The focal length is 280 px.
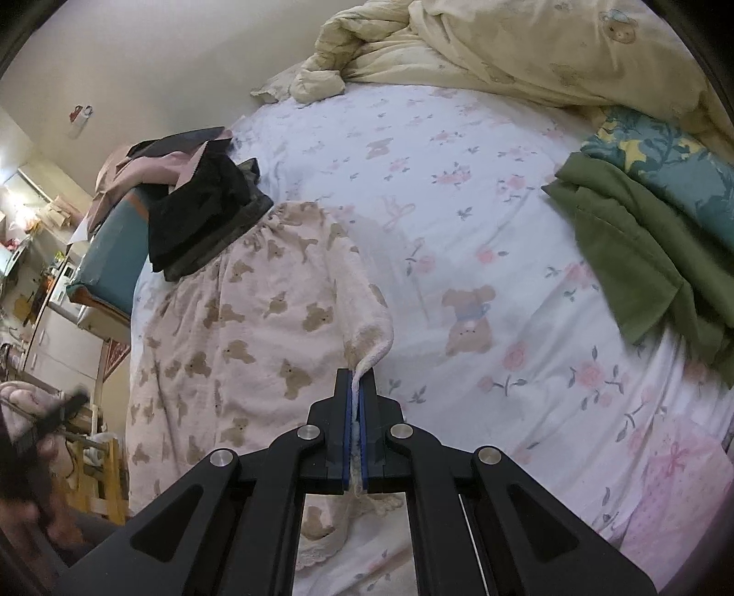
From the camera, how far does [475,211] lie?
0.912 feet

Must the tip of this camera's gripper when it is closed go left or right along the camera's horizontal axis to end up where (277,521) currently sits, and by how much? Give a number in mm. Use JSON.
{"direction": "left", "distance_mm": 17}

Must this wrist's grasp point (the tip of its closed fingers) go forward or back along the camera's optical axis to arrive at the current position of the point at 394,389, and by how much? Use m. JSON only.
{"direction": "forward", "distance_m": 0.106}

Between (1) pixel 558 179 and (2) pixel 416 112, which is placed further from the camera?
(2) pixel 416 112

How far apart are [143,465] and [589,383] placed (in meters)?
0.573

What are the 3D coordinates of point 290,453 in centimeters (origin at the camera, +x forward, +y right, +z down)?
(6.8, -1.8, 4.1)

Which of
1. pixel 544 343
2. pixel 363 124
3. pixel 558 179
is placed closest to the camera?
pixel 544 343

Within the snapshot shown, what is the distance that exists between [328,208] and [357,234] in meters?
0.091

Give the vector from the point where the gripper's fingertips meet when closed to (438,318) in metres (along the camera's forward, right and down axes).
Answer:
(0.115, 0.073, -0.023)

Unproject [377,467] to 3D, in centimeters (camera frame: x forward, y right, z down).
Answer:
(6.9, 0.6, 4.6)

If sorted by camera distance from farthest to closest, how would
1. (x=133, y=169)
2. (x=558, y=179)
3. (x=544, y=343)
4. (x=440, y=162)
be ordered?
(x=133, y=169)
(x=440, y=162)
(x=558, y=179)
(x=544, y=343)

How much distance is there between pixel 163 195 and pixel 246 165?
2.110 feet

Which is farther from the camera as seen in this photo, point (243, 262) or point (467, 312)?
point (243, 262)

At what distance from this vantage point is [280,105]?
0.997 meters

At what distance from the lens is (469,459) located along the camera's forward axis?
0.069 metres

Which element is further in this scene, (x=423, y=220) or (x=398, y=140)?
(x=398, y=140)

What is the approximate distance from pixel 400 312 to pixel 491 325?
89 mm

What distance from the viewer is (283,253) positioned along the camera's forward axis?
39.7 cm

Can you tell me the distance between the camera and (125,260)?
0.596 m

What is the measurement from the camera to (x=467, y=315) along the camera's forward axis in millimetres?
230

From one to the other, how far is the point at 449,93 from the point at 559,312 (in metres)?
0.510

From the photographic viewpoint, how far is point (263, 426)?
0.272 m

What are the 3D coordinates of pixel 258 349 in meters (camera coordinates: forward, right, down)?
(0.328, -0.117, 0.056)

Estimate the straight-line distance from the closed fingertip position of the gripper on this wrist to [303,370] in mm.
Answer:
171

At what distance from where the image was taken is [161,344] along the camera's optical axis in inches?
17.58

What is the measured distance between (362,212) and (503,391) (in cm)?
27.5

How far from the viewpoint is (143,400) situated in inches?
15.30
